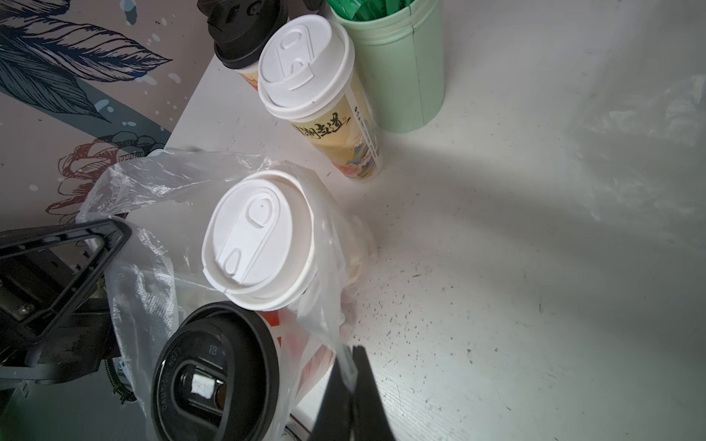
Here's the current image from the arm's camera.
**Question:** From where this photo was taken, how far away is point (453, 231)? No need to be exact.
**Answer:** 294 mm

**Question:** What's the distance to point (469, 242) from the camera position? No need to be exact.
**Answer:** 285 mm

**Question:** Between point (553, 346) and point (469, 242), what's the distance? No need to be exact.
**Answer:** 116 mm

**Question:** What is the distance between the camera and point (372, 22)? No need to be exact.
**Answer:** 221 mm

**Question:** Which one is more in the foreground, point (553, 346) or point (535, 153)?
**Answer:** point (553, 346)

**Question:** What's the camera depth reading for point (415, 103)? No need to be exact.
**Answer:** 304 mm

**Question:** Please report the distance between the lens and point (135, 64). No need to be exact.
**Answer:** 533 mm

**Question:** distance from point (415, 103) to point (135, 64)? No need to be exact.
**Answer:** 617 mm

